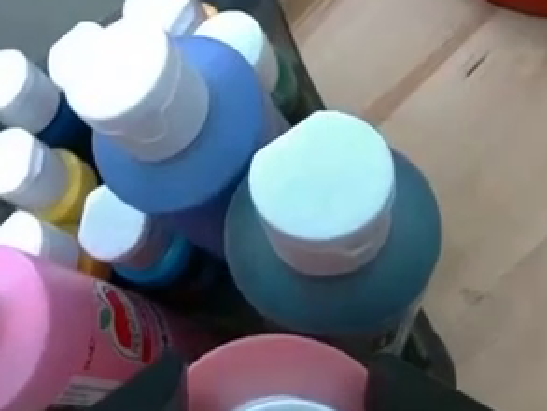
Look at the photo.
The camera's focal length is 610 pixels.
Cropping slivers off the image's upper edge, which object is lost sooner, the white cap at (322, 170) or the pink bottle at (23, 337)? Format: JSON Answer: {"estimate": "the white cap"}
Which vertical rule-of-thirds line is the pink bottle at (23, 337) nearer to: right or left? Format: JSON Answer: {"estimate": "left"}
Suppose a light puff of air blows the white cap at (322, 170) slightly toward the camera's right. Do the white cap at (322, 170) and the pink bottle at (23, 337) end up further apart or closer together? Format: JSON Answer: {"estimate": "further apart"}
